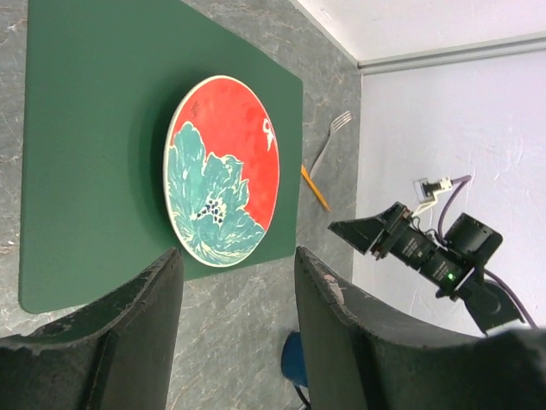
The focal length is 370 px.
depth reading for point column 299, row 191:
65.3 centimeters
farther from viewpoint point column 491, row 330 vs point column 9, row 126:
point column 491, row 330
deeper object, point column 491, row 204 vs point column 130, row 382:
point column 491, row 204
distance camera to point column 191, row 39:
39.9 centimeters
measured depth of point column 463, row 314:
85.7 centimeters
